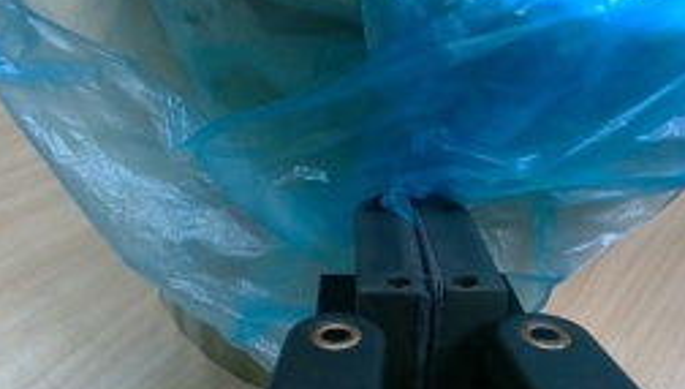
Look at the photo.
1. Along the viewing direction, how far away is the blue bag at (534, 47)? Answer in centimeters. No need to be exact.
Roughly 9 centimeters.
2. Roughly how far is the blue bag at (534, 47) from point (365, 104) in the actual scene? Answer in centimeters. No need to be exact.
Roughly 3 centimeters in a straight line.
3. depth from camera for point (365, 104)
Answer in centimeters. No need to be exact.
10 centimeters from the camera.
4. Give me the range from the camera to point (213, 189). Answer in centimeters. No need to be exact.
Maybe 14 centimeters.
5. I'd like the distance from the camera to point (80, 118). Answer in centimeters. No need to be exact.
About 14 centimeters from the camera.
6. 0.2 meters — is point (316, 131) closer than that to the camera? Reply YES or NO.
YES
